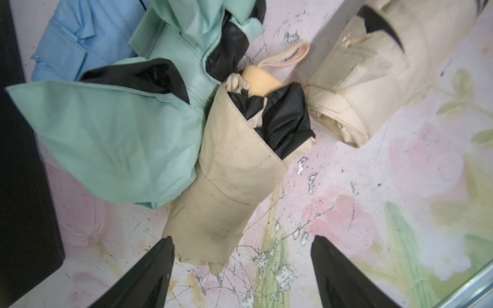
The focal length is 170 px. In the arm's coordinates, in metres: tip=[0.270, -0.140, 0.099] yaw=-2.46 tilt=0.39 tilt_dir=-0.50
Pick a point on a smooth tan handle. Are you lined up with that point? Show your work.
Smooth tan handle: pixel (262, 80)
Where the gripper would land: (250, 216)
Gap right in the image ≈ 0.010 m
Gap up in the image ≈ 0.093 m
Image right, in the arm's axes = (cos(yaw), sin(yaw)) = (cos(-2.46), sin(-2.46)) = (-0.777, -0.630)
Image up, in the arm's axes = (-sin(yaw), cos(yaw)) = (0.630, -0.777)
Move = gap right * image right + gap up * image up = 0.010 * (-0.777, -0.630) + 0.093 * (0.630, -0.777) = (0.051, -0.079) m
Goal = tip + move = (0.270, -0.140) + (0.051, -0.079) = (0.321, -0.219) m
Distance to move = sqrt(0.051^2 + (-0.079)^2) = 0.094 m
Lined up (within 0.02 m)? 0.094 >= 0.02, so no
